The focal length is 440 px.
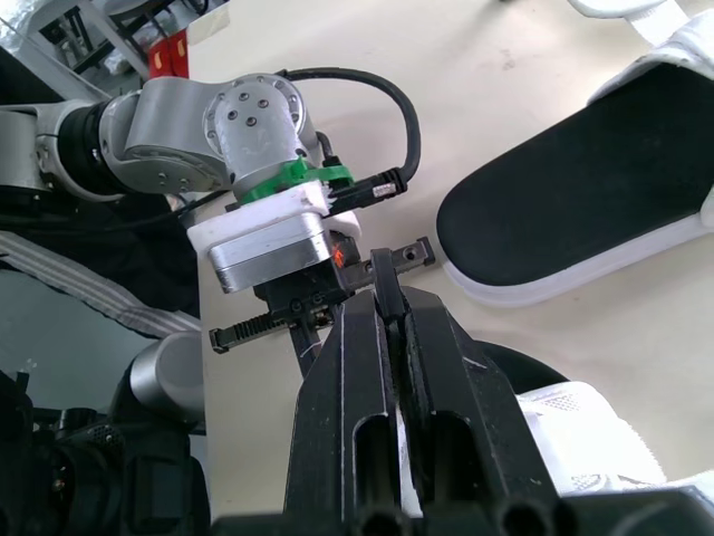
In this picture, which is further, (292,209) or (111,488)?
(111,488)

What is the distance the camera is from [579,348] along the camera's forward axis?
212 mm

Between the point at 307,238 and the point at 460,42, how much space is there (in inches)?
10.69

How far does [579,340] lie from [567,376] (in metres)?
0.020

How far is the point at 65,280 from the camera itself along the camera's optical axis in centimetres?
70.2

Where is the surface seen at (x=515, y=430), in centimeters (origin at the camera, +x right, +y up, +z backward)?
(2.2, -2.2, -6.1)

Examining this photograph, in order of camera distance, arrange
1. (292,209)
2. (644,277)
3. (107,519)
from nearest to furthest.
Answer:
1. (292,209)
2. (644,277)
3. (107,519)

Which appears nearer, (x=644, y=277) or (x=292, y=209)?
(x=292, y=209)

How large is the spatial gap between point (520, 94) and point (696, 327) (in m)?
0.184

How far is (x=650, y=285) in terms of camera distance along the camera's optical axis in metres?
0.211

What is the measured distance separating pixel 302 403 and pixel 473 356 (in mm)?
28

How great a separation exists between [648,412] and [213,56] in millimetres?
516

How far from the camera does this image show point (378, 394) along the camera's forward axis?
64 millimetres

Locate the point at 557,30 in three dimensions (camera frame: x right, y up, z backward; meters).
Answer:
(0.147, 0.177, -0.315)

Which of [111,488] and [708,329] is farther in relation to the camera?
[111,488]

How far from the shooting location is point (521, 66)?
311mm

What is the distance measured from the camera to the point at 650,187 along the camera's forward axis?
20.1cm

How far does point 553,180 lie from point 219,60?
407mm

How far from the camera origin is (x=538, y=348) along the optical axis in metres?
0.217

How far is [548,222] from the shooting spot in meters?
0.211

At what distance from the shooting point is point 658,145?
0.208 metres

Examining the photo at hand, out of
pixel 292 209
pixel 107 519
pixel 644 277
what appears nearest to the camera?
pixel 292 209

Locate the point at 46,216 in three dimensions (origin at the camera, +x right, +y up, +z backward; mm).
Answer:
(-215, 39, -300)
